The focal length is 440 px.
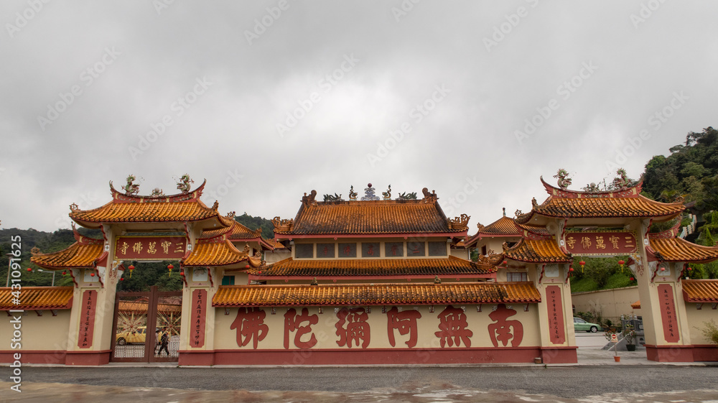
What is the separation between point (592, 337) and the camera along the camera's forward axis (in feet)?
94.5

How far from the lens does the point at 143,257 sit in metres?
16.7

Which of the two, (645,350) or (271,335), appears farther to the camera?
(645,350)

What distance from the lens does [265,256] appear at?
98.3ft

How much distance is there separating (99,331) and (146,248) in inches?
132

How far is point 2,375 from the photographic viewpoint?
14000 mm

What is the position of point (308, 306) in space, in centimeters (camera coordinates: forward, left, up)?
(1636, 190, -394)

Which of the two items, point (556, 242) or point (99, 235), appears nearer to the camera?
point (556, 242)

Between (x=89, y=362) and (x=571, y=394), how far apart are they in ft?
51.9

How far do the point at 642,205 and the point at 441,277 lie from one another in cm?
873

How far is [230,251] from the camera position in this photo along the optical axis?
16656 millimetres

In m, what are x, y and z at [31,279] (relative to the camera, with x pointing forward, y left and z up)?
(50.44, 37.86, -9.06)

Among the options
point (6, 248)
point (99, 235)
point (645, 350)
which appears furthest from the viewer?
point (99, 235)

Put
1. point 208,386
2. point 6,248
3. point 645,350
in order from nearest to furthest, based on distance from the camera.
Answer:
point 208,386
point 645,350
point 6,248

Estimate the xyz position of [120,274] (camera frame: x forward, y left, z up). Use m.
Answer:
(17.25, 9.42, -2.87)

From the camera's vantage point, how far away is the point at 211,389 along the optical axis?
1134cm

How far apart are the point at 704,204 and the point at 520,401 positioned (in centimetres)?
4296

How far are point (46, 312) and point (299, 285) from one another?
9495 mm

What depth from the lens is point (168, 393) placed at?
10.8 metres

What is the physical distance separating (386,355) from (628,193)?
1147 cm

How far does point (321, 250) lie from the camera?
2330 cm

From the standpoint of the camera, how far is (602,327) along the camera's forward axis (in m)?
34.5
